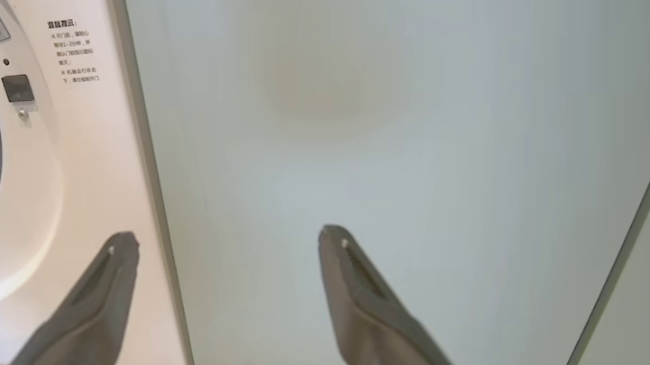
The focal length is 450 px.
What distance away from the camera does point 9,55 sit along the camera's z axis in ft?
1.013

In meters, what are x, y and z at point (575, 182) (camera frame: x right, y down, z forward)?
(0.206, 0.000, 0.415)

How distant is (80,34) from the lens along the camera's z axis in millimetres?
293

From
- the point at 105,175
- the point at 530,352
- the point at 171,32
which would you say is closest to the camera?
the point at 171,32

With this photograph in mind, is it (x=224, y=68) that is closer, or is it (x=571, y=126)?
(x=224, y=68)

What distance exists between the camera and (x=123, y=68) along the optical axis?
31.4cm

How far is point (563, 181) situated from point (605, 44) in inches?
4.44

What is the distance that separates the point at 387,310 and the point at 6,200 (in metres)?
0.427

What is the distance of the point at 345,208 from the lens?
399 millimetres

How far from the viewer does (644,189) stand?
428mm

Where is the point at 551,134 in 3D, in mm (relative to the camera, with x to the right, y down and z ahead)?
(175, -38, 389)

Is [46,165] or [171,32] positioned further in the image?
[46,165]

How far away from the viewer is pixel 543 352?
52.2 cm

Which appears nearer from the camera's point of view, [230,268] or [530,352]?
[230,268]

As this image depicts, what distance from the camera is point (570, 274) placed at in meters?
0.468

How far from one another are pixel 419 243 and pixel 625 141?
178 millimetres

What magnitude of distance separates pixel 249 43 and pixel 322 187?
136 mm

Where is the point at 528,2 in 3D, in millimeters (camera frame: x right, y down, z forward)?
(137, -124, 334)

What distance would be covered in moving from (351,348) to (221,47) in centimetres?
27.2

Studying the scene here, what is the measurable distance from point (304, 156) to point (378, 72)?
0.085 meters

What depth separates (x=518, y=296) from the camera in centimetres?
47.5

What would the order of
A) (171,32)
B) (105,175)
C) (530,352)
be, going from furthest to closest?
(530,352), (105,175), (171,32)

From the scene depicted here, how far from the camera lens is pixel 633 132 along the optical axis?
1.306ft
